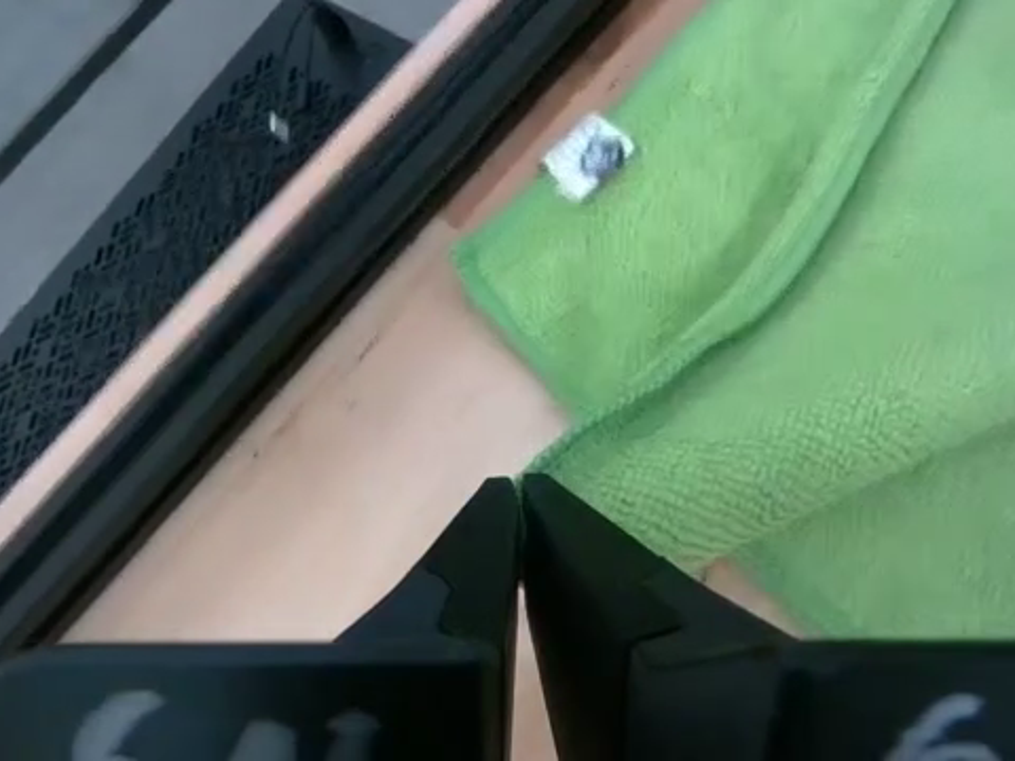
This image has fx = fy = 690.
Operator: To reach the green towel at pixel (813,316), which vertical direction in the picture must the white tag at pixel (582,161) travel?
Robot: Down
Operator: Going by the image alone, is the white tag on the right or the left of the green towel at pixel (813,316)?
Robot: Left
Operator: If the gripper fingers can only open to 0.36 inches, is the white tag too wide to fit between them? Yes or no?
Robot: Yes
